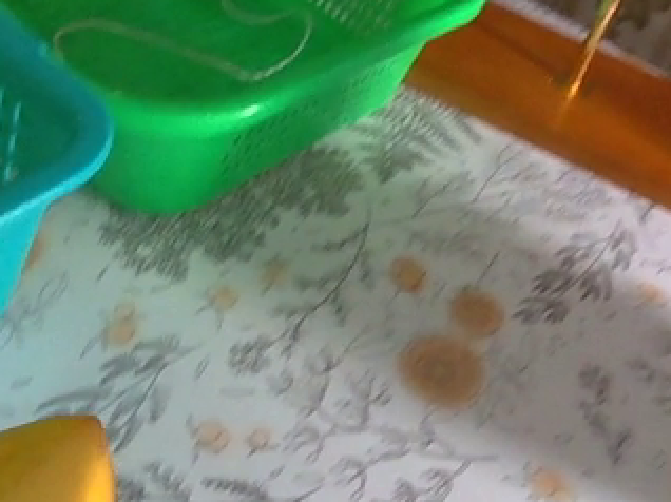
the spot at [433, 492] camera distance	13.5 inches
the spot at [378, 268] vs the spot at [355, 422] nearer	The spot at [355, 422]
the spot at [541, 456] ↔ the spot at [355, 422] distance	3.2 inches
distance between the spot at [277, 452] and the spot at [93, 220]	5.7 inches
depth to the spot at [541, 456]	14.2 inches
